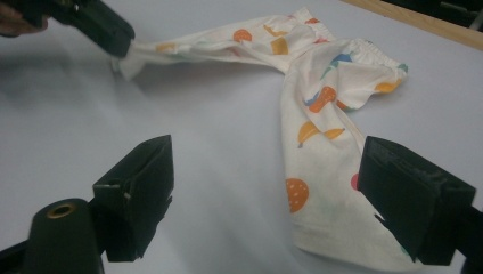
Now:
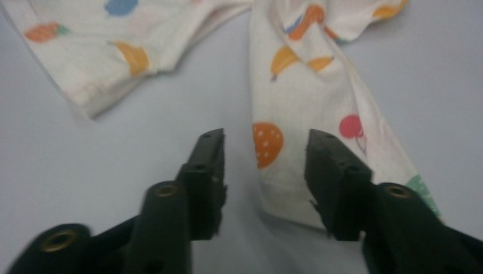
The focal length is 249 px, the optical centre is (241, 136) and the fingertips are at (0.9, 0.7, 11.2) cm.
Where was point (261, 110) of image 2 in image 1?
[291, 169]
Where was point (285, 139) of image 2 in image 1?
[310, 191]
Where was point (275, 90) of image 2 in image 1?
[301, 155]
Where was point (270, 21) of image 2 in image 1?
[296, 100]
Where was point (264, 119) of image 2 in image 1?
[294, 176]
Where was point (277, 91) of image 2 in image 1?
[303, 155]
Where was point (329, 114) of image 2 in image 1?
[342, 172]
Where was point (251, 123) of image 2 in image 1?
[284, 179]
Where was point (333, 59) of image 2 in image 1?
[344, 130]
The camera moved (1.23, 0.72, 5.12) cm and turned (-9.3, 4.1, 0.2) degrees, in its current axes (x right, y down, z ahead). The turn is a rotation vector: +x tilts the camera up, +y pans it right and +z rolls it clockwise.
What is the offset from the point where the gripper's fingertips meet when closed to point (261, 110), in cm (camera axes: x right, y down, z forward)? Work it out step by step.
In image 1: (291, 169)
Lens distortion: small
Corrected for the turn = (291, 169) rotated by (9.3, -4.1, -0.2) degrees = (272, 128)
Shift in y = 128 − 110 = 18 px
Pixels from centre = 128 − 136 = -8 px
Depth = (focal length × move down − pixels from centre × move ahead) ÷ shift = (249 × 0.72 − (-8) × 5.12) ÷ 18 = (179.28 − (-40.96)) ÷ 18 = 220.24 ÷ 18 = 12.2 cm
Right of the camera = (x − centre x) × depth ÷ focal length = (261 − 241) × 12.2 ÷ 249 = 1.0 cm
Down from the camera = (y − centre y) × depth ÷ focal length = (110 − 136) × 12.2 ÷ 249 = -1.3 cm
Offset = (right, down, depth) − fingertips = (1.0, -1.3, 12.2) − (0.9, 0.7, 11.2) = (0.1, -2.0, 1.0) cm
Between the fingers? no
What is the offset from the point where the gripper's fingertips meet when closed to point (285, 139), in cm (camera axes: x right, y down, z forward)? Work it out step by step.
In image 1: (310, 191)
Lens distortion: small
Corrected for the turn = (310, 191) rotated by (9.3, -4.1, -0.2) degrees = (290, 149)
Shift in y = 149 − 139 = 10 px
Pixels from centre = 149 − 136 = 13 px
Depth = (focal length × move down − pixels from centre × move ahead) ÷ shift = (249 × 0.72 − 13 × 5.12) ÷ 10 = (179.28 − 66.56) ÷ 10 = 112.72 ÷ 10 = 11.3 cm
Right of the camera = (x − centre x) × depth ÷ focal length = (285 − 241) × 11.3 ÷ 249 = 2.0 cm
Down from the camera = (y − centre y) × depth ÷ focal length = (139 − 136) × 11.3 ÷ 249 = 0.1 cm
Offset = (right, down, depth) − fingertips = (2.0, 0.1, 11.3) − (0.9, 0.7, 11.2) = (1.1, -0.6, 0.1) cm
Between the fingers? yes
